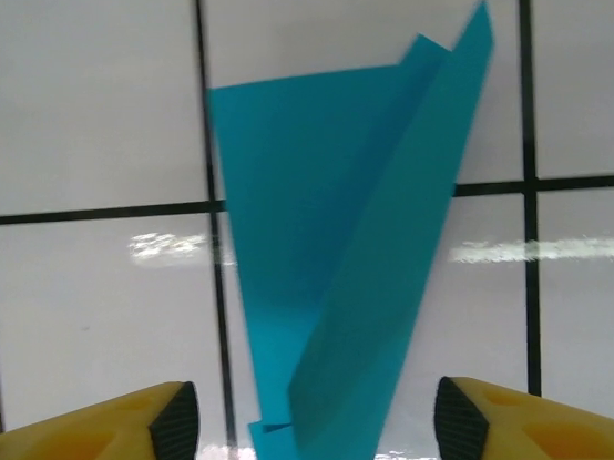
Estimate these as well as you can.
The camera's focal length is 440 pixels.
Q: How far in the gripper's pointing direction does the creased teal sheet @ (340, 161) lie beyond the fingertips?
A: About 5.4cm.
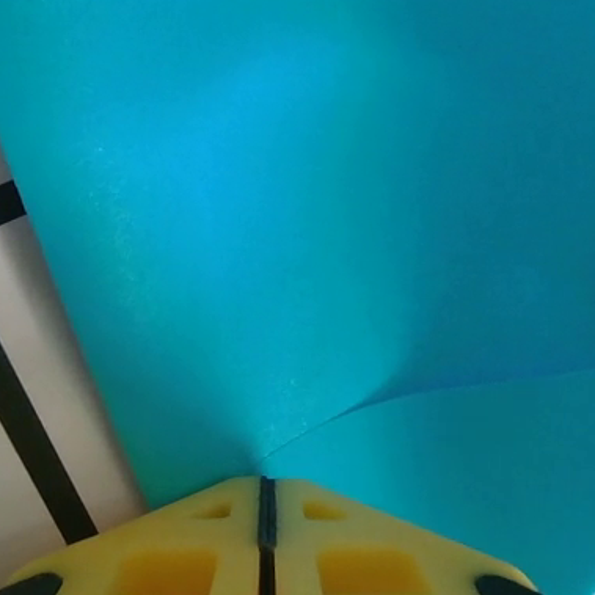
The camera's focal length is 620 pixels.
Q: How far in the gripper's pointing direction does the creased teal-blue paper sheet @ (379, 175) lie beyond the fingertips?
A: About 3.7cm.
